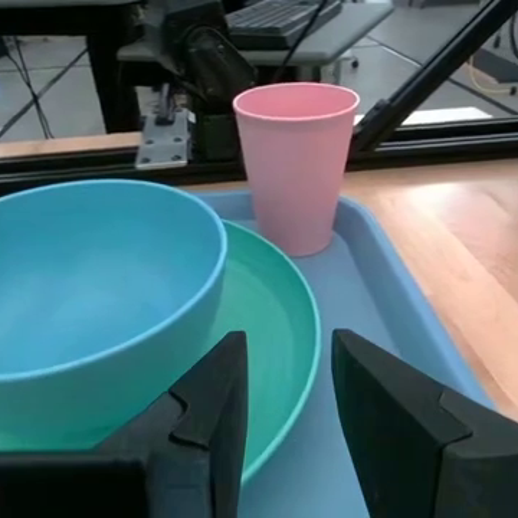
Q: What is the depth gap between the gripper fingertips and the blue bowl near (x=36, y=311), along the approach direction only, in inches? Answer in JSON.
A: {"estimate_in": 5.4}
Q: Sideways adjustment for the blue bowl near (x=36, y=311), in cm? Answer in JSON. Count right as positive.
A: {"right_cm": -12.4}
